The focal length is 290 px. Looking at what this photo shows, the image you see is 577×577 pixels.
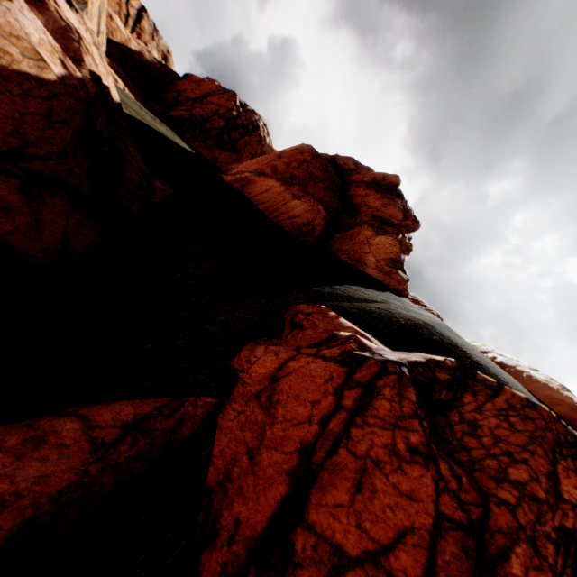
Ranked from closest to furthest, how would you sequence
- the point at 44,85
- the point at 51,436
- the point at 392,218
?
the point at 51,436 → the point at 44,85 → the point at 392,218

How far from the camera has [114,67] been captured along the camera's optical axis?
917 inches

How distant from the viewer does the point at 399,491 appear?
2.98m

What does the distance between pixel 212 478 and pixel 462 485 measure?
9.73 ft

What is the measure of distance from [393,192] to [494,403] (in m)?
17.3

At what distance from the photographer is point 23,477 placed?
3.18 m

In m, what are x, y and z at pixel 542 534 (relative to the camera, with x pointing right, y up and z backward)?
(2.38, -2.31, -2.71)

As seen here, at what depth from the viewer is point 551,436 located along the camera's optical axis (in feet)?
11.2

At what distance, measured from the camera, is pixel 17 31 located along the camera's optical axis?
19.1ft

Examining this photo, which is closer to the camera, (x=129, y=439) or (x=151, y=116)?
(x=129, y=439)

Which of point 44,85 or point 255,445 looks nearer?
point 255,445

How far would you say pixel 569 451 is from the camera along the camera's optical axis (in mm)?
3314

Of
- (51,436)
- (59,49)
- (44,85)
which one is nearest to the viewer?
(51,436)

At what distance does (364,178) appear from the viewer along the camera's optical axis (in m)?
18.1

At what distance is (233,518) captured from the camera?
3.37 meters

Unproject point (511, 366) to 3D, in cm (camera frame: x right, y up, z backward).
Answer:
(623, -218, -805)

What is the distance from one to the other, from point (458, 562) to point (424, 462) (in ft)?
2.57

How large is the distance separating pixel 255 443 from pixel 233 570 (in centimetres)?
126

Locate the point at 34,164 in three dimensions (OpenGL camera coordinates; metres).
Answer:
(-5.47, 2.67, -6.22)

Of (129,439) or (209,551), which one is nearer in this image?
(209,551)

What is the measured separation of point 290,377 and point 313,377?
1.22 ft

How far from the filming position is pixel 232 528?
3297 millimetres

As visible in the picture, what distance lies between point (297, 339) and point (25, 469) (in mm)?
4130
